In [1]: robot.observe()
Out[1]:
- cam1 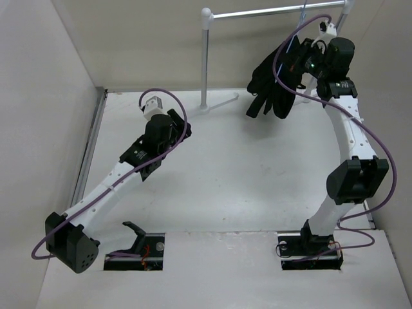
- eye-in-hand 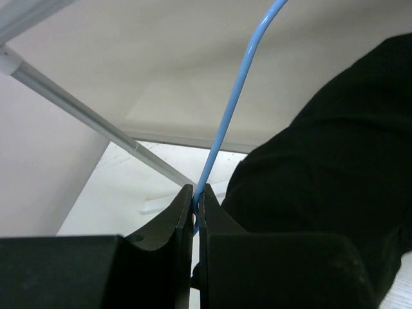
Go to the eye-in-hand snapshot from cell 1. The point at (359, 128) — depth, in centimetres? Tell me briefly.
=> Somewhere near 17.9 cm.
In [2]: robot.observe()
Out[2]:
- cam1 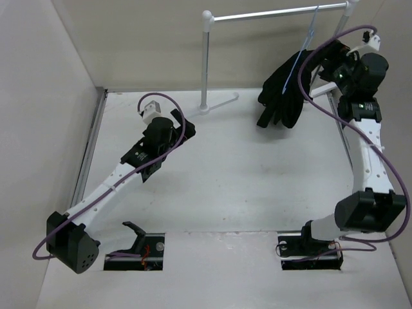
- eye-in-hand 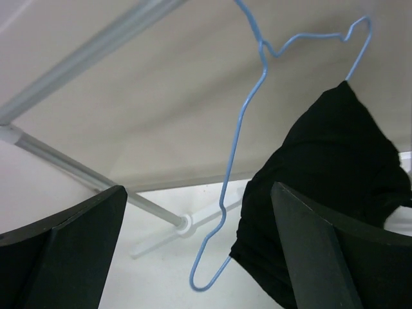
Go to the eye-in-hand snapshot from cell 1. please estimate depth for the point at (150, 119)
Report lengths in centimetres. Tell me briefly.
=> Depth: 73.2 cm.
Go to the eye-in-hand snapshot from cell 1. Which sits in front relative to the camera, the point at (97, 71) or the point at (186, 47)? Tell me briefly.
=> the point at (186, 47)
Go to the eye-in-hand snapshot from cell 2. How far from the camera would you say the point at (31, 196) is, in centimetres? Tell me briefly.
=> Approximately 85.7 cm.
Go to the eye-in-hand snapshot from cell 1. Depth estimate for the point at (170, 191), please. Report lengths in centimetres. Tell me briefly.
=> I'd estimate 66.3 cm.
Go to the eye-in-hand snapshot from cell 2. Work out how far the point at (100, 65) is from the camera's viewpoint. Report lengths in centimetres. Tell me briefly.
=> Roughly 48.1 cm.
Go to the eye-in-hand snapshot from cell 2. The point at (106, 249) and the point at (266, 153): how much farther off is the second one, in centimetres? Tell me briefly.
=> Around 47.8 cm deeper.
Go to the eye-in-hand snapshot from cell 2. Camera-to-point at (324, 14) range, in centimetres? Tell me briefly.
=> About 32.6 cm from the camera.
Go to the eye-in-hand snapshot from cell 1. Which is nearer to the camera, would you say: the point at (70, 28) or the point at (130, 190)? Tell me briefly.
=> The point at (70, 28) is closest.
